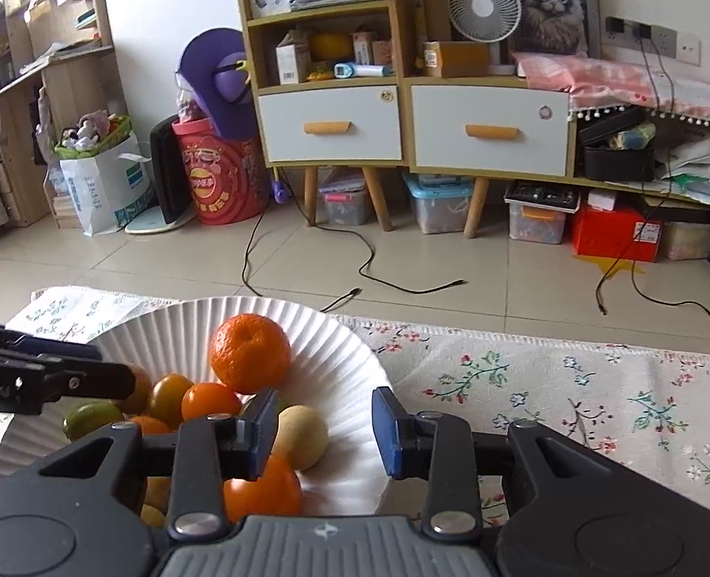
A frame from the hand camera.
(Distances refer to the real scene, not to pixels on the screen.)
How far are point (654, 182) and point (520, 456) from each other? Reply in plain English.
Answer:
Point (654, 182) and point (520, 456) sit about 1005 millimetres from each other.
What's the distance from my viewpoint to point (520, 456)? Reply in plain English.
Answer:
The z-distance from the camera to point (520, 456) is 74 millimetres.
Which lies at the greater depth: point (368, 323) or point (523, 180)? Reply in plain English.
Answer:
Between point (368, 323) and point (523, 180), the object deeper in the scene is point (523, 180).
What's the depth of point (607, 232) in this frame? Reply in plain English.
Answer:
From where the picture was taken, point (607, 232) is about 899 millimetres away.
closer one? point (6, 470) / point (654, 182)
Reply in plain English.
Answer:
Depth-wise, of point (6, 470) and point (654, 182), the nearer is point (6, 470).
